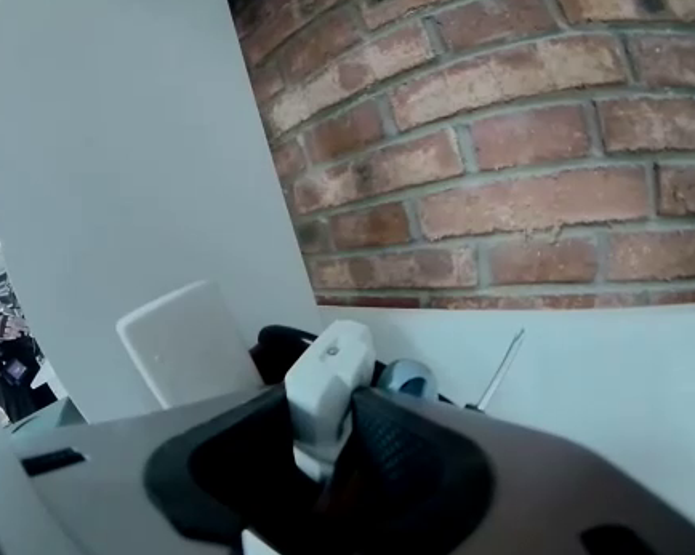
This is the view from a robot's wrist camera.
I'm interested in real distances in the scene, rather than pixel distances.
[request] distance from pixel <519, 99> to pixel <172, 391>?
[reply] Estimated: 32.8 cm.
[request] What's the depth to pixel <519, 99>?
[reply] 16.3 cm or so.
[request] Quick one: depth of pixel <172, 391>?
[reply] Around 9.5 cm.
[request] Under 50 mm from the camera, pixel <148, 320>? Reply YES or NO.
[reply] NO
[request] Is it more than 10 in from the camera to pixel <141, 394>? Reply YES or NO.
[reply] NO
